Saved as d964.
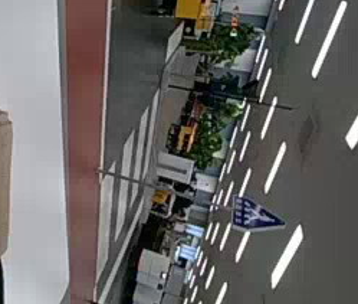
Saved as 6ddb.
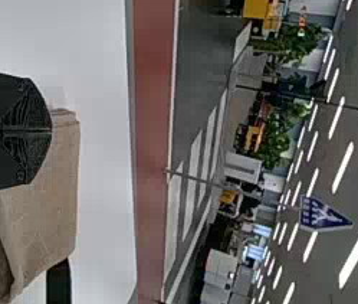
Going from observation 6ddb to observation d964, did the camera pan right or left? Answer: right
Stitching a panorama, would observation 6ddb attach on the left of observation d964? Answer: yes
